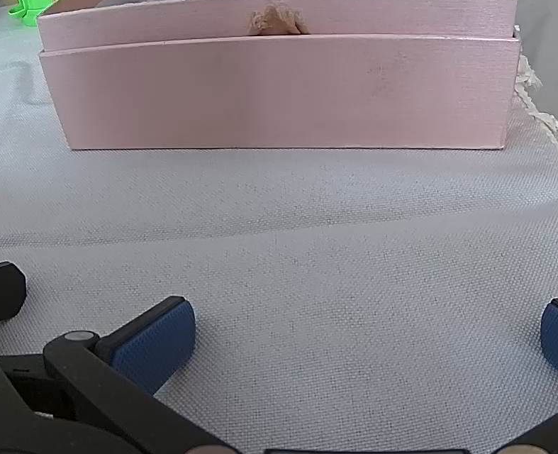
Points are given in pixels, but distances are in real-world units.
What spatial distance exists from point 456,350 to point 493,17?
0.119m

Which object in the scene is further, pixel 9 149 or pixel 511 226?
pixel 9 149

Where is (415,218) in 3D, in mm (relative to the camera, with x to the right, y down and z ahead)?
(48, -3, 185)

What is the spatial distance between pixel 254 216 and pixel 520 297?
0.097 m

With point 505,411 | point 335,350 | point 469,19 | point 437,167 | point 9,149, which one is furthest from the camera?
point 9,149

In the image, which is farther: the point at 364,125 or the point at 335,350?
the point at 364,125

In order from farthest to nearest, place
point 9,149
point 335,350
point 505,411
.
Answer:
point 9,149, point 335,350, point 505,411

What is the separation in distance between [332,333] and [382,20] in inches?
4.37

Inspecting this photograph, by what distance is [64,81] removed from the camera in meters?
0.216

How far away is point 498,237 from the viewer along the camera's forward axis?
173 millimetres

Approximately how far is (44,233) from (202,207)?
6.7 cm

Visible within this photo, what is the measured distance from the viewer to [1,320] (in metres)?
0.154

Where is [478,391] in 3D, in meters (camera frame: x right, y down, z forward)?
(0.053, 0.047, 0.134)

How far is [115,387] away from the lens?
0.076 metres

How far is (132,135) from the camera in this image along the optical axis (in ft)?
0.754

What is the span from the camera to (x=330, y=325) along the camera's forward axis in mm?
157

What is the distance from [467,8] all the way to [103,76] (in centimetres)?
15.0

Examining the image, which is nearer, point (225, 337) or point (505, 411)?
point (505, 411)

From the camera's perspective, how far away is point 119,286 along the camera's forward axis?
17.6 cm

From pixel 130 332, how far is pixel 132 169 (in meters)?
0.126

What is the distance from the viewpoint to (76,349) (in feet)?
0.290

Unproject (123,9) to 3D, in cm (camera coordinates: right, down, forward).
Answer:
(-6.5, -8.4, 19.2)

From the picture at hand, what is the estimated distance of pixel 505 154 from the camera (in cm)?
20.5
